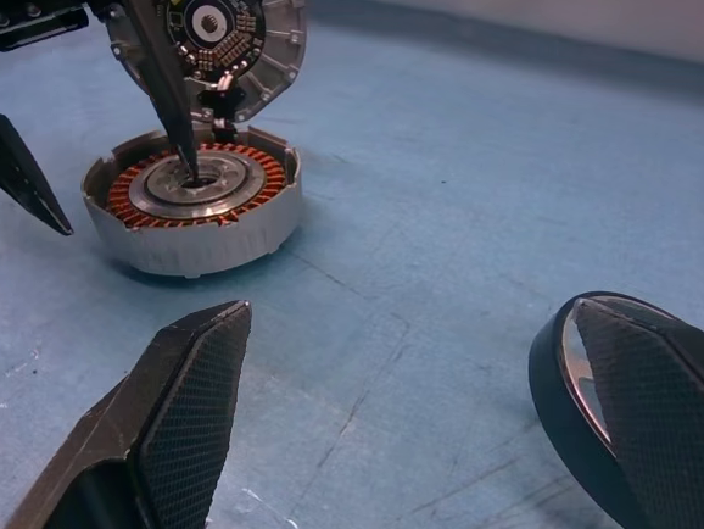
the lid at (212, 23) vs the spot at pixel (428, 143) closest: the lid at (212, 23)
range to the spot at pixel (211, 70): 240 mm
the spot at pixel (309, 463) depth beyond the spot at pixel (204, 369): 74 mm
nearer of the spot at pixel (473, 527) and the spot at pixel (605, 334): the spot at pixel (605, 334)
